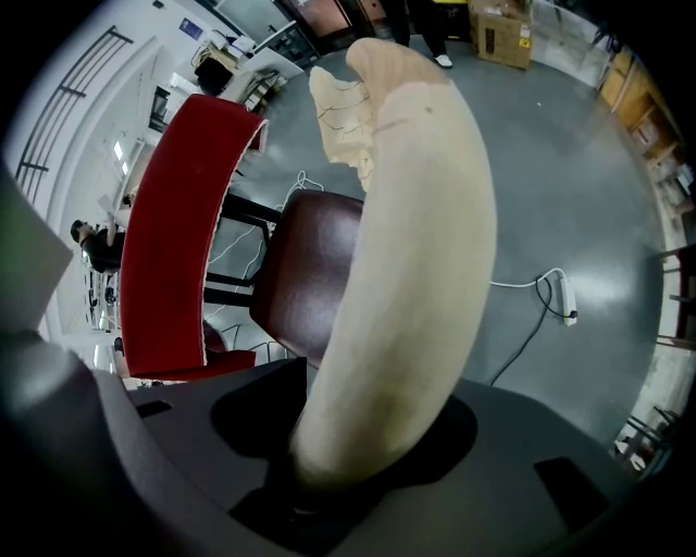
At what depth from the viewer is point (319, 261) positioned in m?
0.360

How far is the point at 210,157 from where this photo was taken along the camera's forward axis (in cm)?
25.8

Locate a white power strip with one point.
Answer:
(566, 311)

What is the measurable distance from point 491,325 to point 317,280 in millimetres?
695

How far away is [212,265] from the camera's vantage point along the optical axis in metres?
1.387

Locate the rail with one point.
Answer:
[413, 238]

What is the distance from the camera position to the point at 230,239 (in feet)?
4.221

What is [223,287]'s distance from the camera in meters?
1.208

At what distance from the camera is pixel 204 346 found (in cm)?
34.9

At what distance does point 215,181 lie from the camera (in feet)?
0.980

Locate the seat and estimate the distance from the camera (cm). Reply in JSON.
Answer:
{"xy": [310, 271], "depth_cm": 36.7}

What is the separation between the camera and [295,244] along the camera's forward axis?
1.295ft

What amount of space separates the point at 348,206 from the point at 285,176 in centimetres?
104.6

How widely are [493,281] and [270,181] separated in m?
1.561

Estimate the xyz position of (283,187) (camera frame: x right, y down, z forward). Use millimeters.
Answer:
(-436, -681, 1058)

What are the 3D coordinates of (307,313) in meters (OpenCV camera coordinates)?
(-0.081, 0.072, 0.360)

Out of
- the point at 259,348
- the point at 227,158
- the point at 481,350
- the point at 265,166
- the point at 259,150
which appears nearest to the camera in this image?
the point at 227,158

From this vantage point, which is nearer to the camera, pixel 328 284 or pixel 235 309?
pixel 328 284

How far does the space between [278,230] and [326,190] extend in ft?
2.024

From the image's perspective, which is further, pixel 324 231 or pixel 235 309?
pixel 235 309
